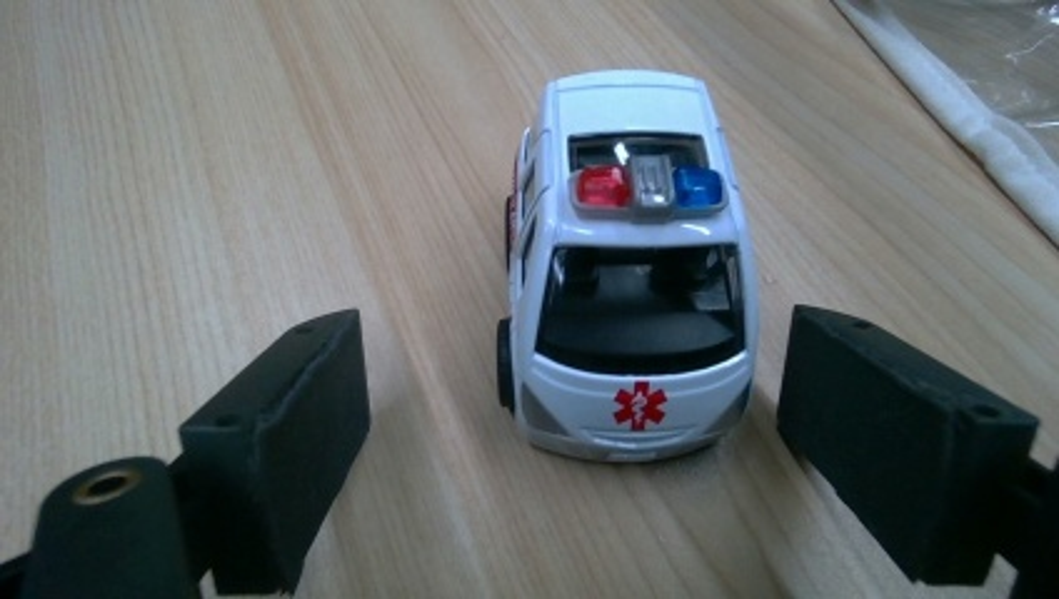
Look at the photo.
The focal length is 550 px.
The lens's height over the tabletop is 10.3 cm.
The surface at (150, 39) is 0.0 cm above the tabletop.
